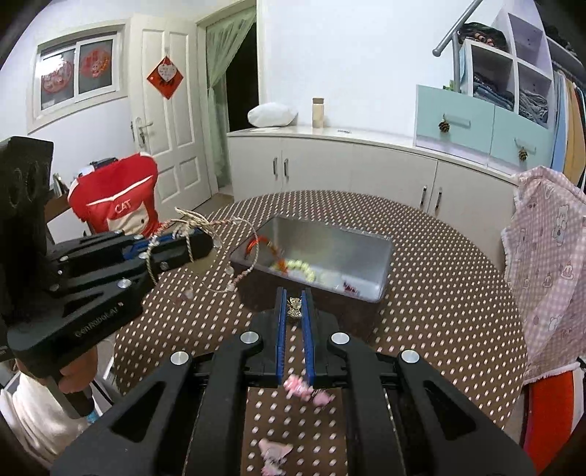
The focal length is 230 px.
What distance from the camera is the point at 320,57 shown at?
1099mm

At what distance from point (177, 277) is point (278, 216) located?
158 mm

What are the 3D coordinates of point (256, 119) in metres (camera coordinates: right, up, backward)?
(-0.230, 0.779, -1.317)

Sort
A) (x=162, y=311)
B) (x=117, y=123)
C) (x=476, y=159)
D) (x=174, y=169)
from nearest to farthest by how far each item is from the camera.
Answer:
(x=162, y=311), (x=476, y=159), (x=117, y=123), (x=174, y=169)

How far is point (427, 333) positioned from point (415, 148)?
0.823 meters

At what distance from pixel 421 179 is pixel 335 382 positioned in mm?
949

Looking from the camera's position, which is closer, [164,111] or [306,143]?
[306,143]

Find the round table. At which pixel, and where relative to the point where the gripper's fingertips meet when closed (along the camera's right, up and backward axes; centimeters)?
(440,293), offset (18.2, -3.1, -10.2)

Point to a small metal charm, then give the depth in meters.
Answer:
[295,306], 0.119 meters

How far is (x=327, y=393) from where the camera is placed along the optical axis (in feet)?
0.498

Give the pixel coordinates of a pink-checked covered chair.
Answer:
[549, 256]

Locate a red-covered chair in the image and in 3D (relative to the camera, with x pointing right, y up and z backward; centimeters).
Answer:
[117, 205], at (-73.6, 14.0, -74.0)

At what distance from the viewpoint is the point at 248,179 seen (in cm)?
129.8

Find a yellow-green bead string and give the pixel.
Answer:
(302, 269)

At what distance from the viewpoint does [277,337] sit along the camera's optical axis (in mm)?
81

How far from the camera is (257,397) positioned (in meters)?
0.150

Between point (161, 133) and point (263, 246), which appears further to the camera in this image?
point (161, 133)

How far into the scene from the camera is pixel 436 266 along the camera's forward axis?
0.273 meters

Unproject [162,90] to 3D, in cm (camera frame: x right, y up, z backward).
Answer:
(-107.5, 122.5, -134.0)

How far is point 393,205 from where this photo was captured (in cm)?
43.6

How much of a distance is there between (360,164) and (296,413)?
3.135ft

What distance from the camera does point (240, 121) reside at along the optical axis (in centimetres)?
216.5
